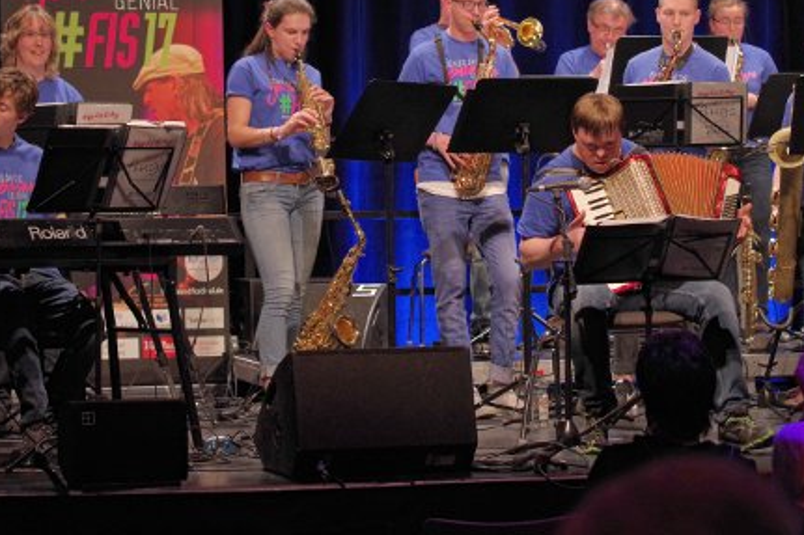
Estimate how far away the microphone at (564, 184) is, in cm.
1251.8
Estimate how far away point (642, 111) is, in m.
13.643
